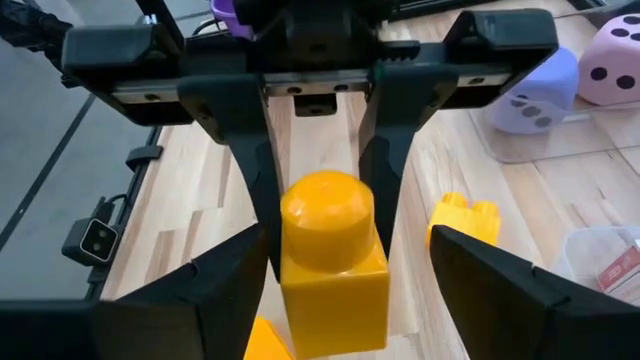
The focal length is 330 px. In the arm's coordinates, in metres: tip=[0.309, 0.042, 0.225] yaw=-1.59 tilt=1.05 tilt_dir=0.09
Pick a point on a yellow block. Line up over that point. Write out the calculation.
Yellow block: pixel (476, 221)
Spot straight below the gripper: (352, 237)
Offset right in the image ≈ 0.109 m
Offset up in the image ≈ 0.120 m
Image right, in the arm's axes = (cos(yaw), sin(yaw)) = (cos(-1.59), sin(-1.59)) = (-0.019, -1.000)
Image up, in the arm's axes = (-sin(yaw), cos(yaw)) = (1.000, -0.019)
Move = offset right · image right + offset up · image up = 0.109 · (-0.019, -1.000) + 0.120 · (1.000, -0.019) = (0.118, -0.111) m
Target = tip + move = (0.309, 0.042) + (0.118, -0.111) = (0.427, -0.069) m
Distance to move = √(0.118² + (-0.111)²) = 0.162 m
Lined up before the move (within 0.02 m)? 0.162 ≥ 0.02, so no
